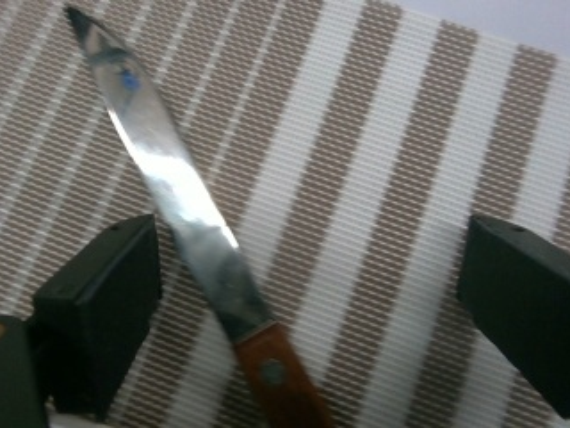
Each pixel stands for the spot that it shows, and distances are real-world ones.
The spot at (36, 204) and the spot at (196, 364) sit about 6.2 cm from each other.
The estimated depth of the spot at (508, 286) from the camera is 7.4 cm.
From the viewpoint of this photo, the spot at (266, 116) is 10.9 cm away.
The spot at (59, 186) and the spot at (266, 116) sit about 6.1 cm from each other.
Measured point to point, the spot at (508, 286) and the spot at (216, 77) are 8.9 cm apart.
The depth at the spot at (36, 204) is 10.5 cm.
